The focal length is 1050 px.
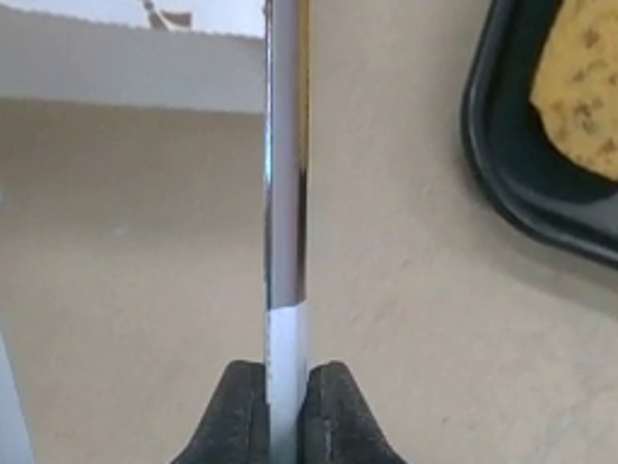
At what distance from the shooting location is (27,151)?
0.303 meters

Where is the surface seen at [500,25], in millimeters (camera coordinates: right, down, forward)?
(58, -62, 320)

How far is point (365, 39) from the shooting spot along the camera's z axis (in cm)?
33.5

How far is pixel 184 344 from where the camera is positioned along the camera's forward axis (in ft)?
1.008

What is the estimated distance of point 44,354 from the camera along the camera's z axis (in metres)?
0.297

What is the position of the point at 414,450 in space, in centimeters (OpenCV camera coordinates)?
(3.2, 6.8, 32.0)

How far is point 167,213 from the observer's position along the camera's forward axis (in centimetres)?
31.1

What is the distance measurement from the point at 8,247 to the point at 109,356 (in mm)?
43

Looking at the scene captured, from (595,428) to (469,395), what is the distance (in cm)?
4.5

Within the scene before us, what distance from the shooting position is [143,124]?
12.32 inches

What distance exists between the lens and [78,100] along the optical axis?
1.004ft

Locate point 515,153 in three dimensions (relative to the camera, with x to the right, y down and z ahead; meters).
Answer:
(0.066, -0.025, 0.338)

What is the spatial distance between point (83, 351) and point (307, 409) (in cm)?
19.0

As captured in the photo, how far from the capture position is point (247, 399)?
126 millimetres

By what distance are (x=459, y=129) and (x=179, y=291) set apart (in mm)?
105

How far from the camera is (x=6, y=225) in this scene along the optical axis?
299mm
